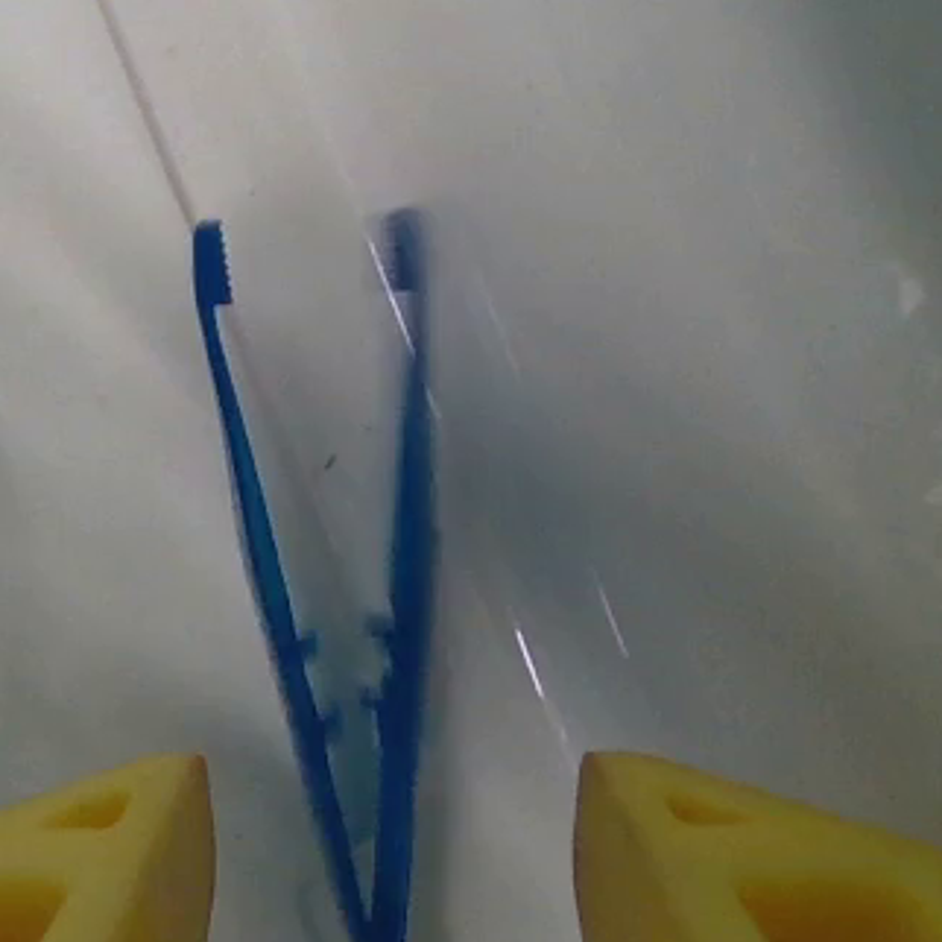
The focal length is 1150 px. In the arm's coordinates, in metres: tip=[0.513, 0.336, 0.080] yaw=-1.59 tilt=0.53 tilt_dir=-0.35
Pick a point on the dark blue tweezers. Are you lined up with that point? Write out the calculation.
Dark blue tweezers: at (393, 835)
Going straight down, the gripper lands at: (309, 670)
Gap right in the image ≈ 0.010 m
Gap up in the image ≈ -0.022 m
Image right, in the arm's axes = (cos(yaw), sin(yaw)) = (cos(-1.59), sin(-1.59)) = (-0.019, -1.000)
Image up, in the arm's axes = (-sin(yaw), cos(yaw)) = (1.000, -0.019)
Move = gap right × image right + gap up × image up = 0.010 × (-0.019, -1.000) + (-0.022) × (1.000, -0.019) = (-0.022, -0.010) m
Goal = tip + move = (0.513, 0.336) + (-0.022, -0.010) = (0.491, 0.326) m
Length of the move = √((-0.022)² + (-0.010)²) = 0.024 m
Lined up (within 0.02 m)? 0.024 ≥ 0.02, so no
